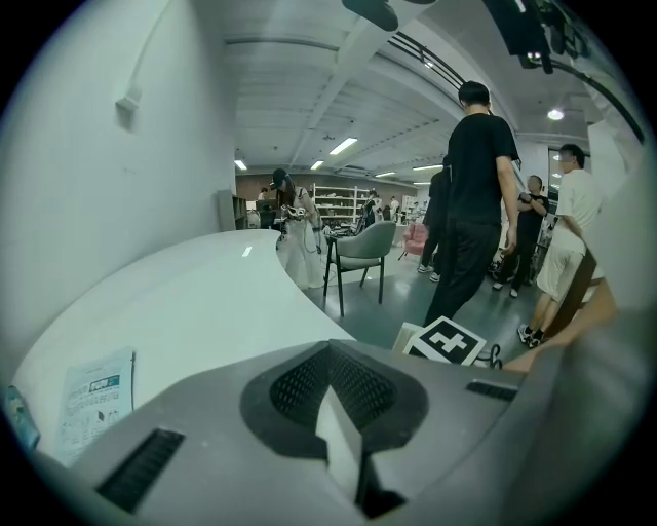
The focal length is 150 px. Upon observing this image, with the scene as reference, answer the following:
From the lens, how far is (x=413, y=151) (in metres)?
3.36

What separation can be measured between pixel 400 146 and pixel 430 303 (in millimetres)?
3957

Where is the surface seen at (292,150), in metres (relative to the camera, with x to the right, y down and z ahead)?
(-0.992, -3.248, 3.748)

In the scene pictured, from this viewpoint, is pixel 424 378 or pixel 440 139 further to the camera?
pixel 440 139

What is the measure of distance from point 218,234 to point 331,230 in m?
4.40

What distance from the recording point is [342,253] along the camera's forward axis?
43.43 inches

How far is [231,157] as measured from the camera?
152.4 centimetres

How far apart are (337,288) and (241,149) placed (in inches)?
172.61

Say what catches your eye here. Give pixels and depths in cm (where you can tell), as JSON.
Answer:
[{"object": "sachet", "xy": [94, 396]}, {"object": "grey chair", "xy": [364, 247], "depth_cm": 103.3}]

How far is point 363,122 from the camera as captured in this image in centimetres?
235.1

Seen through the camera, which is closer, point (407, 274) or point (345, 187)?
point (407, 274)

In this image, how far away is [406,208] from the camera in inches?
190.87

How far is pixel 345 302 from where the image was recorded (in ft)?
4.71

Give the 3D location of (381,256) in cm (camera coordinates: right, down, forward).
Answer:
(41.0, -6.6, 113.5)

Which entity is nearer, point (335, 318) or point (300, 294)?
point (300, 294)

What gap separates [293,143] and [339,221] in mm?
2664

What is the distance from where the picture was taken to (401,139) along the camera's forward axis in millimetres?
2708

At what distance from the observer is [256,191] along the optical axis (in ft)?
15.56
